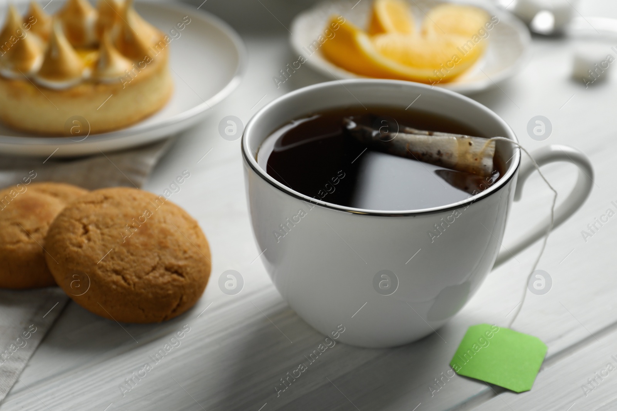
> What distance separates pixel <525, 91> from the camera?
0.449 m
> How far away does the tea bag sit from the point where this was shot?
0.293 m
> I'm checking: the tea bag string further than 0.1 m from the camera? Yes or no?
yes
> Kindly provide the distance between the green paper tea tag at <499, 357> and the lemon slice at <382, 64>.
0.183 m
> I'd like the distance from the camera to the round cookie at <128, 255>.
0.297 m
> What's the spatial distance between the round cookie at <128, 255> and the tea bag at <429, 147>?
0.108 m
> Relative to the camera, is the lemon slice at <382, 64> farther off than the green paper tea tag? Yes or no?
yes
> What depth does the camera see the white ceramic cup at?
0.255 m
